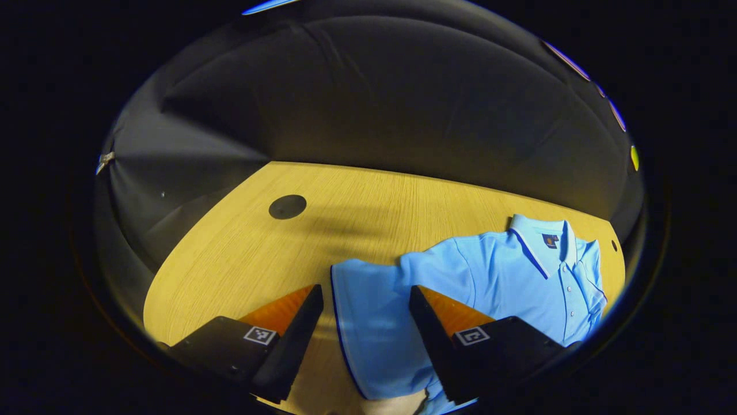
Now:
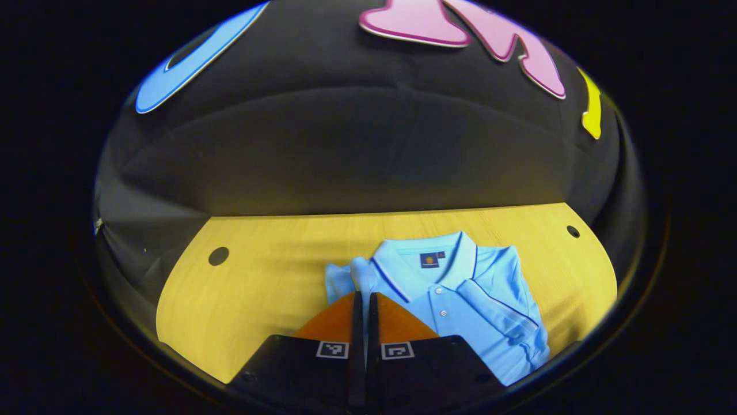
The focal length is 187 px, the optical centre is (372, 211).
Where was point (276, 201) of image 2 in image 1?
[406, 145]
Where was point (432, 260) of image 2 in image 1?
[551, 242]
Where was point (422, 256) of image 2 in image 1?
[544, 236]
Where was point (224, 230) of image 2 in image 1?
[293, 177]
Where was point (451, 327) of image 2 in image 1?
[571, 302]
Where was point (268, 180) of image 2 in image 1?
[419, 111]
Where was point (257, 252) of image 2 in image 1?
[365, 207]
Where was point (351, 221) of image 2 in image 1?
[479, 189]
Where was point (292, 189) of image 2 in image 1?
[443, 132]
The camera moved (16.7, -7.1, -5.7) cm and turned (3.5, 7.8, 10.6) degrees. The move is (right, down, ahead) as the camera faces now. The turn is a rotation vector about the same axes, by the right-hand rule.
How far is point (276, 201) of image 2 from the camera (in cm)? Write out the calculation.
Match in image 1: (406, 145)
Lens distortion: too large to triangulate
Depth ≈ 30.3 cm
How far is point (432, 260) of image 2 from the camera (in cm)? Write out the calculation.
Match in image 1: (551, 242)
Lens distortion: too large to triangulate
Depth ≈ 26.8 cm
